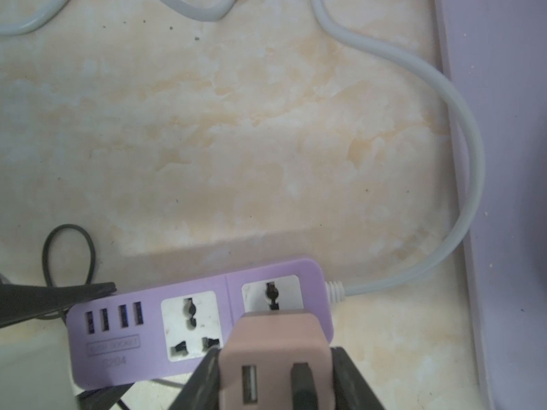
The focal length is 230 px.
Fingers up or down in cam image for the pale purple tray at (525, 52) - up
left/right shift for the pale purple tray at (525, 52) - 16.5cm right
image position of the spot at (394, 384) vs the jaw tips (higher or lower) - lower
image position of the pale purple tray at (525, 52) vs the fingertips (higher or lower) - higher
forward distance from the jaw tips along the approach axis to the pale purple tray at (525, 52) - 12.1cm
